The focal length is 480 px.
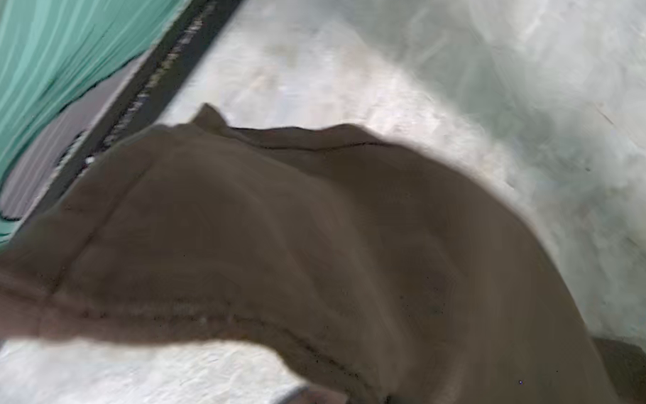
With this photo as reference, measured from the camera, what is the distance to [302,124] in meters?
0.370

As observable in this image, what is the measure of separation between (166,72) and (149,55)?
0.063 feet

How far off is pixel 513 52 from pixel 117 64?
12.61 inches

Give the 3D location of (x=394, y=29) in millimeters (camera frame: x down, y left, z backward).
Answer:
(-131, -59, -374)

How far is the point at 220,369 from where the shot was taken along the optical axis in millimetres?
369

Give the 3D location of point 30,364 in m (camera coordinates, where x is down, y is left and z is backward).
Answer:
(0.100, 0.197, -0.361)

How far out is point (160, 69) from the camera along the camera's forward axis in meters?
0.414

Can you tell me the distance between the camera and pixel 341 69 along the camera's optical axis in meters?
0.371

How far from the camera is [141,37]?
15.20 inches

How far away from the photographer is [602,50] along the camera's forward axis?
1.264ft

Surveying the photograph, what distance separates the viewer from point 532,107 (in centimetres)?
38.2

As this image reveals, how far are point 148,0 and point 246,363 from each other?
0.858 feet

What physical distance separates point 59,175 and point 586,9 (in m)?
0.462

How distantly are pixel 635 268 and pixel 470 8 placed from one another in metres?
0.248

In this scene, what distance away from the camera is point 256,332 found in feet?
0.321

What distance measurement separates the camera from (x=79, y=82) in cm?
35.2

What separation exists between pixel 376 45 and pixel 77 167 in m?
0.258

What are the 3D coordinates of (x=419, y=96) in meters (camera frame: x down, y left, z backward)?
(-0.080, -0.079, -0.376)
